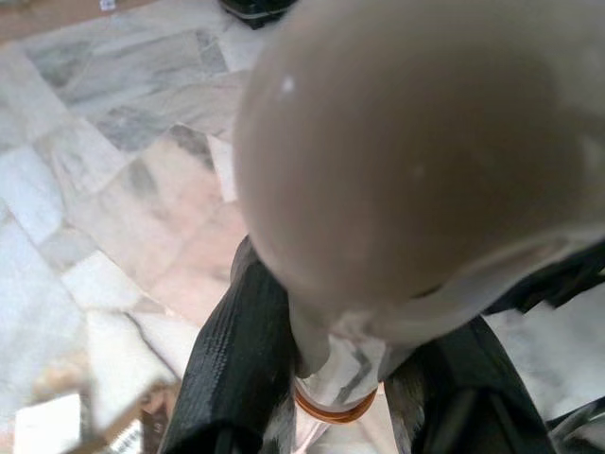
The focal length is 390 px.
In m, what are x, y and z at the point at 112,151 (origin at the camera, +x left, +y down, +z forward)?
(0.557, -0.210, 1.094)

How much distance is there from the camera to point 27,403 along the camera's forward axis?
0.750 meters

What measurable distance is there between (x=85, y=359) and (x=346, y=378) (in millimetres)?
896

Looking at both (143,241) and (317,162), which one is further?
(143,241)

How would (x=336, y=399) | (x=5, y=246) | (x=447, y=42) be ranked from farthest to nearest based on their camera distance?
(x=5, y=246) > (x=336, y=399) > (x=447, y=42)

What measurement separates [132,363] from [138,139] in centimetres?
64.4

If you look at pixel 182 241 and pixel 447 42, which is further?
pixel 182 241

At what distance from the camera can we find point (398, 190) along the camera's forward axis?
0.056 m

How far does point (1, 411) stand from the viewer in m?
0.743

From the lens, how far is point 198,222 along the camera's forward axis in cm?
96.2

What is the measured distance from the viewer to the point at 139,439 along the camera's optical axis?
27.55 inches

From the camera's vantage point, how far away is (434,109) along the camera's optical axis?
55mm

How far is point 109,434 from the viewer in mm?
711

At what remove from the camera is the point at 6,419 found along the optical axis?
2.413 ft

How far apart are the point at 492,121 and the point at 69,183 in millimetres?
1190

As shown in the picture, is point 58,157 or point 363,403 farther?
point 58,157

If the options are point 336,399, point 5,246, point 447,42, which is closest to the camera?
point 447,42

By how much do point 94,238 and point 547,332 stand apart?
3.557ft

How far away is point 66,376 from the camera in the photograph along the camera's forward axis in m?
0.776

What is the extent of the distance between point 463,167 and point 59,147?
1.306 meters

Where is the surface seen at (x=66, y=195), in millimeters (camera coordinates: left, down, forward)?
(637, -80, 1012)

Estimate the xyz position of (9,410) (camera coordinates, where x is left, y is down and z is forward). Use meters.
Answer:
(0.577, 0.358, 0.744)

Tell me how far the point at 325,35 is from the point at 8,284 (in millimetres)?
1084
